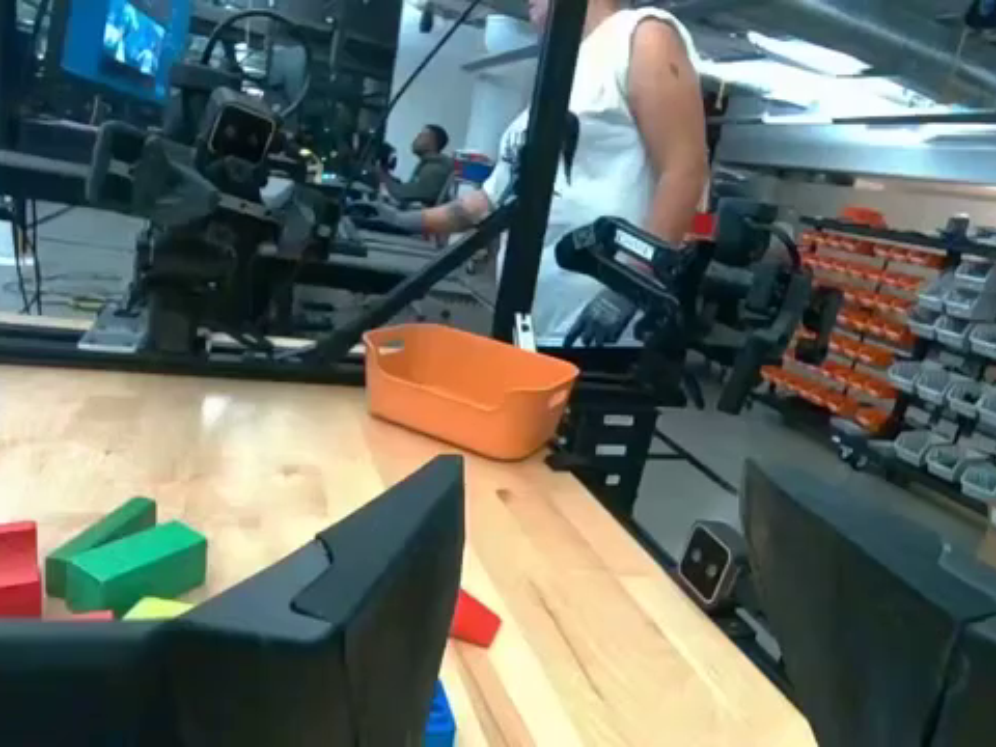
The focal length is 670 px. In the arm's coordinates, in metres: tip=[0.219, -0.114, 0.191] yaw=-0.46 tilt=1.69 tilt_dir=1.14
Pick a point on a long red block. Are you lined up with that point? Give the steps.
Long red block: at (1, 561)
Spot straight below the gripper: below the image
Offset right in the image: about -0.255 m
Offset up in the image: about 0.199 m
Image right, in the arm's axes = (cos(yaw), sin(yaw)) = (cos(-0.46), sin(-0.46)) = (0.896, -0.444)
Image up, in the arm's axes = (-sin(yaw), cos(yaw)) = (0.444, 0.896)
Move = offset right * image right + offset up * image up = -0.255 * (0.896, -0.444) + 0.199 * (0.444, 0.896) = (-0.140, 0.292) m
Goal = tip + move = (0.219, -0.114) + (-0.140, 0.292) = (0.079, 0.178) m
Distance to move = sqrt((-0.140)^2 + 0.292^2) = 0.324 m
Lined up (within 0.02 m)? 0.324 >= 0.02, so no
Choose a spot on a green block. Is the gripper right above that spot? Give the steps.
Green block: at (148, 563)
Spot straight below the gripper: below the image
Offset right in the image: about -0.191 m
Offset up in the image: about 0.217 m
Image right, in the arm's axes = (cos(yaw), sin(yaw)) = (cos(-0.46), sin(-0.46)) = (0.896, -0.444)
Image up, in the arm's axes = (-sin(yaw), cos(yaw)) = (0.444, 0.896)
Move = offset right * image right + offset up * image up = -0.191 * (0.896, -0.444) + 0.217 * (0.444, 0.896) = (-0.075, 0.279) m
Goal = tip + move = (0.219, -0.114) + (-0.075, 0.279) = (0.144, 0.165) m
Distance to move = sqrt((-0.075)^2 + 0.279^2) = 0.289 m
Lined up (within 0.02 m)? 0.289 >= 0.02, so no
